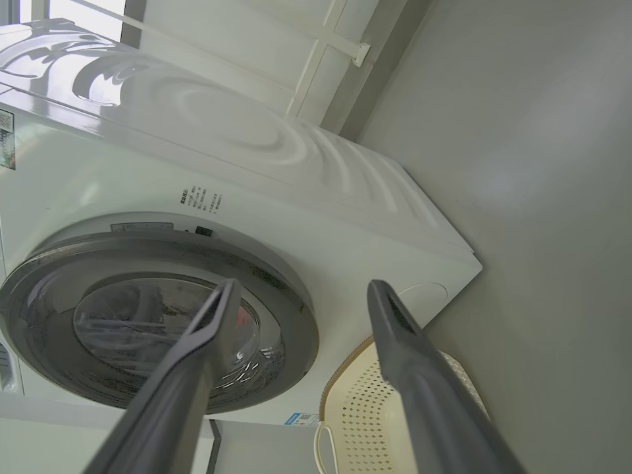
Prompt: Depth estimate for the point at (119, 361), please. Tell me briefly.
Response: About 23 inches from the camera.

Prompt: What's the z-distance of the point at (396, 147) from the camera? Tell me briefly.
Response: It's 40 inches away.

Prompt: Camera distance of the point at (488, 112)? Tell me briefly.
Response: About 29 inches.

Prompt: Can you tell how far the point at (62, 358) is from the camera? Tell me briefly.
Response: It's about 19 inches away.

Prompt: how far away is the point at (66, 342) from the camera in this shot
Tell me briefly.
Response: Depth: 19 inches.

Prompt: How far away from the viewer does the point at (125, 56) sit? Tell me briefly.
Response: Somewhere near 24 inches.

